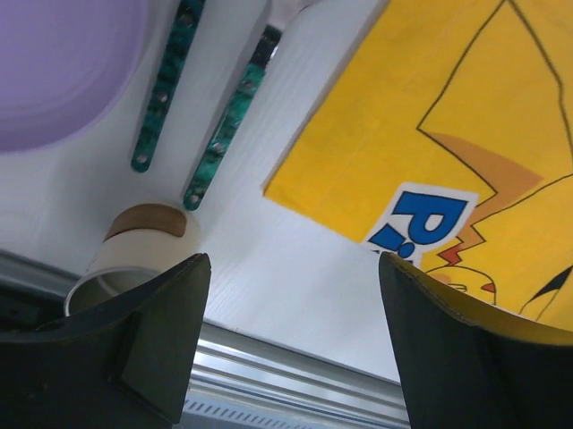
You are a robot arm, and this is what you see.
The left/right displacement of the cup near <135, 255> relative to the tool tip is 3.6 inches to the left.
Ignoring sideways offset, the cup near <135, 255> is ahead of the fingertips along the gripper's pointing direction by 1.2 inches.
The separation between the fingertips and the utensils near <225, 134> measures 4.6 inches.
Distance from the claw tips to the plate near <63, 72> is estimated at 7.0 inches.
